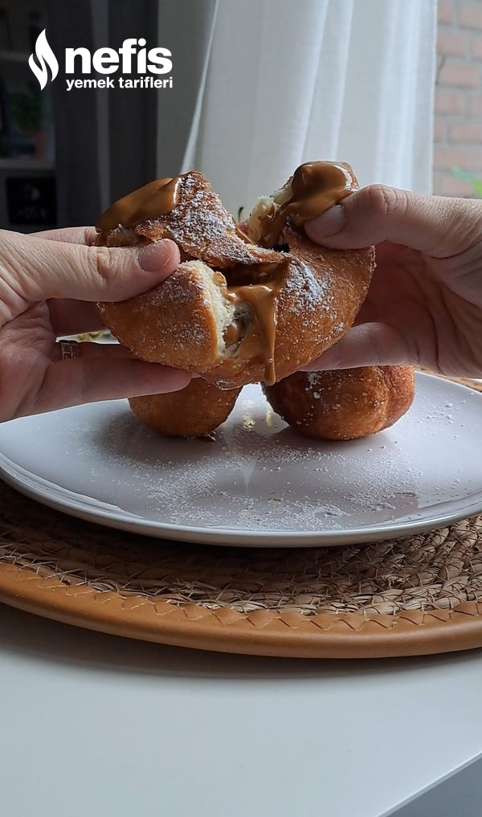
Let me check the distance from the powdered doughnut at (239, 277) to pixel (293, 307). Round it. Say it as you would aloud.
One inch.
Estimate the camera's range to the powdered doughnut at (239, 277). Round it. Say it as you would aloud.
Eighteen inches.
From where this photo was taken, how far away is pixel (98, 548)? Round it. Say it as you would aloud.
Eighteen inches.
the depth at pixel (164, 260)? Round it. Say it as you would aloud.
Seventeen inches.
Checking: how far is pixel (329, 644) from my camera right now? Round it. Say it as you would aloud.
Sixteen inches.
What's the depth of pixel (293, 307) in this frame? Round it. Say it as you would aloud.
Seventeen inches.
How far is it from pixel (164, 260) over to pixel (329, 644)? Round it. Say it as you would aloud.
Six inches.
